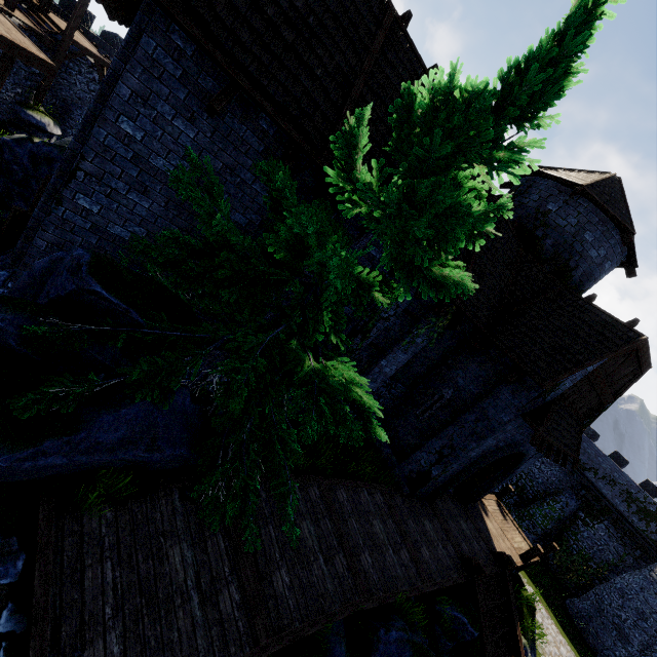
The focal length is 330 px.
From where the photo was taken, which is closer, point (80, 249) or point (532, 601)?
point (80, 249)

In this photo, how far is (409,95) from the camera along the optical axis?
438 cm

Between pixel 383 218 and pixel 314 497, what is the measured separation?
23.5 feet

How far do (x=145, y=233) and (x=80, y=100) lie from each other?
80.0 ft

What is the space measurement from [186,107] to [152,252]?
3.00 meters

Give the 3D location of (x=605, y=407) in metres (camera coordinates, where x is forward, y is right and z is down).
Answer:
(13.09, 11.02, 3.13)

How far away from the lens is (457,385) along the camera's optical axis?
1205cm

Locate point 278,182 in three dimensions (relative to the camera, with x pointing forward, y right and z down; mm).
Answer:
(4262, -646, -1898)

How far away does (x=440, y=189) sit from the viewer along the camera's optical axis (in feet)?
10.7

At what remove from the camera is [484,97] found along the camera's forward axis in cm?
337

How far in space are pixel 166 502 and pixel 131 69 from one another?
6895mm

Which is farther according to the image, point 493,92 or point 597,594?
point 597,594

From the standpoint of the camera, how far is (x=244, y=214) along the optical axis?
6.66 m

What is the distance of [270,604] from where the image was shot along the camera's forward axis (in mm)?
5672

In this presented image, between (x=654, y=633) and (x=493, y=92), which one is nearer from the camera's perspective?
(x=493, y=92)

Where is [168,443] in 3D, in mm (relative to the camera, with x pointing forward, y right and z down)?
(4469, -2172, 1571)

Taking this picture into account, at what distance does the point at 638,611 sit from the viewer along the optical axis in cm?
2278

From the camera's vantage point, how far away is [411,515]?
35.8 ft

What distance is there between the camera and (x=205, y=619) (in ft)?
16.0

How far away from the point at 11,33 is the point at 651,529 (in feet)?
162

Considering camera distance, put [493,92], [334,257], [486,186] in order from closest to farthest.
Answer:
[334,257], [493,92], [486,186]

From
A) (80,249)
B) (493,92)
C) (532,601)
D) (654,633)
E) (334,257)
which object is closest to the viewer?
(334,257)

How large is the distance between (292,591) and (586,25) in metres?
9.75
